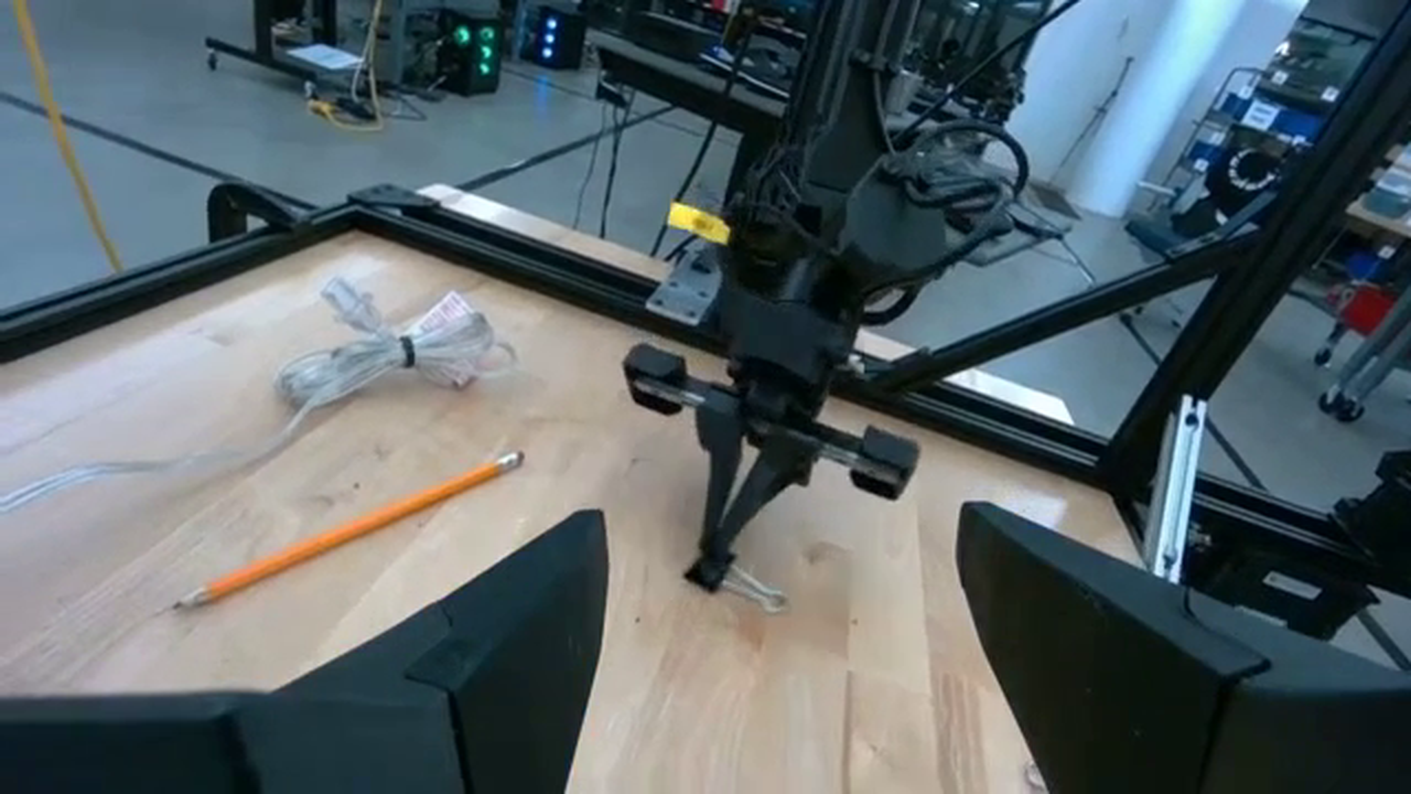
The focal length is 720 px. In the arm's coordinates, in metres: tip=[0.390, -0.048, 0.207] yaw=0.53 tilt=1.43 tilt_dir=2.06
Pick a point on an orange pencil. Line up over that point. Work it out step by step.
Orange pencil: at (305, 550)
Going straight down, the gripper lands: below the picture
Error right in the picture ~ -0.149 m
Error up in the picture ~ 0.175 m
Picture right, in the arm's axes = (cos(yaw), sin(yaw)) = (cos(0.53), sin(0.53)) = (0.863, 0.506)
Picture up, in the arm's axes = (-sin(yaw), cos(yaw)) = (-0.506, 0.863)
Move = error right * picture right + error up * picture up = -0.149 * (0.863, 0.506) + 0.175 * (-0.506, 0.863) = (-0.217, 0.076) m
Goal = tip + move = (0.390, -0.048) + (-0.217, 0.076) = (0.173, 0.028) m
Length of the move = sqrt((-0.217)**2 + 0.076**2) = 0.230 m
Lined up already (within 0.02 m)? 0.230 >= 0.02, so no
